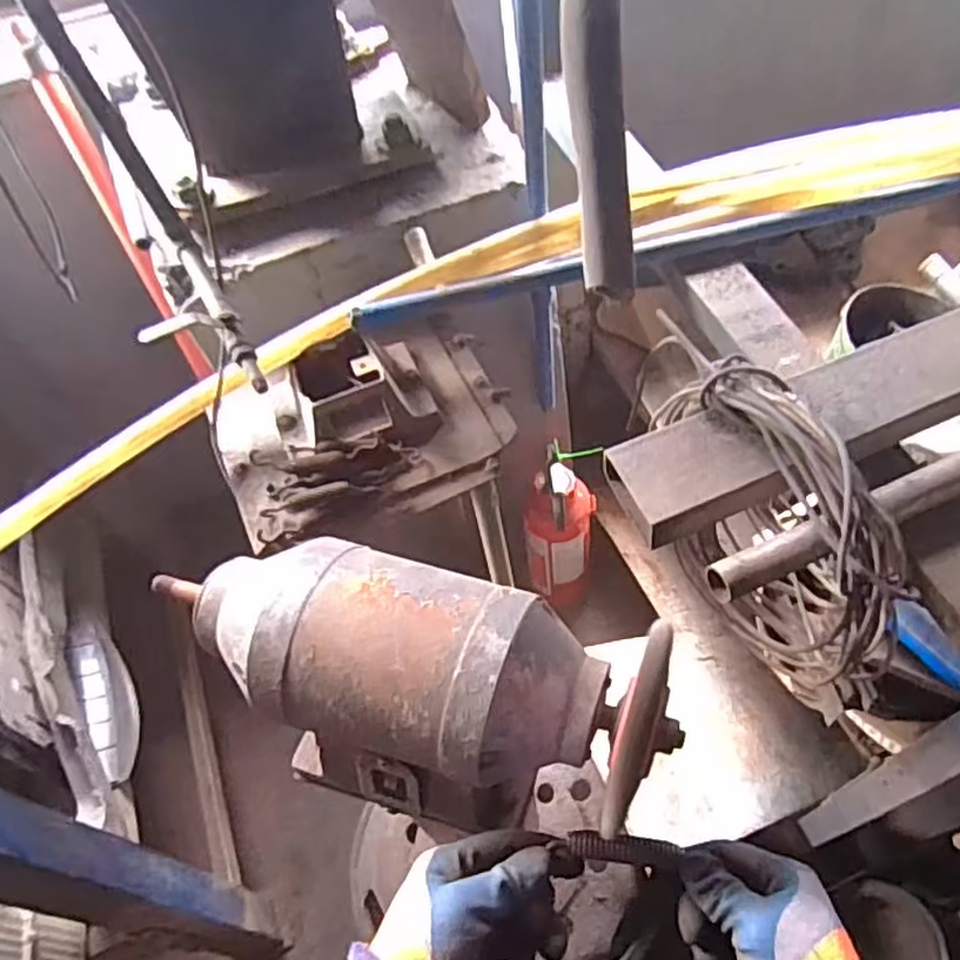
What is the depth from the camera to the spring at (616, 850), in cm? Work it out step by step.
Edges: (553, 841), (683, 855)
Real span parallel to the image plane ≈ 8.3 cm
Span in pixels = √((683 − 553)² + (855 − 841)²) = 131 px
Focal length ≈ 760 px
Distance = focal length × real span ÷ span in pixels = 760 × 8.3 ÷ 131 = 48.2 cm
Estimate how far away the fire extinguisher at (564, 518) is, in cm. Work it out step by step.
Edges: (567, 458), (548, 602)
Real span parallel to the image plane ≈ 27.4 cm
Span in pixels = √((567 − 548)² + (602 − 458)²) = 145 px
Distance = focal length × real span ÷ span in pixels = 760 × 27.4 ÷ 145 = 143.6 cm
